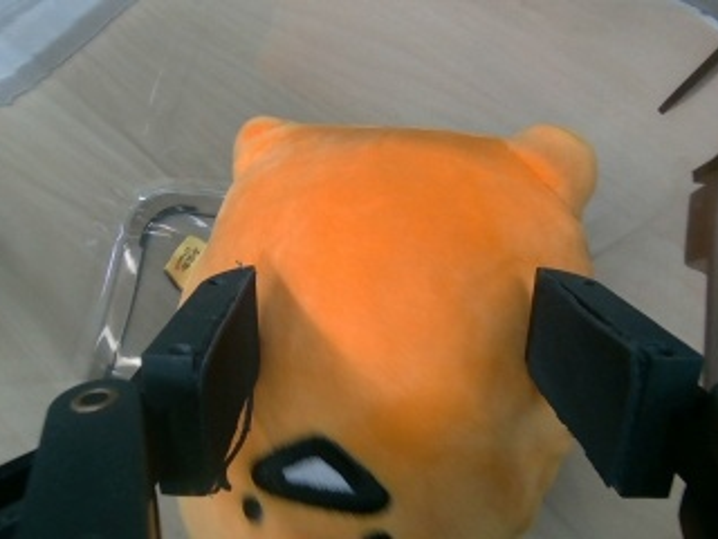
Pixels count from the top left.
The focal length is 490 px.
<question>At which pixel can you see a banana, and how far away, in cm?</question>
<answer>Not in the image.</answer>
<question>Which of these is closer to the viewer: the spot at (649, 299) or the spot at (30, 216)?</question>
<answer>The spot at (649, 299).</answer>
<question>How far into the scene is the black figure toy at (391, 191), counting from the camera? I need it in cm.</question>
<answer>Not in the image.</answer>
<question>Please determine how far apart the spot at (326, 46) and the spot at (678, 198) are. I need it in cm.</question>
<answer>About 18.1 cm.</answer>
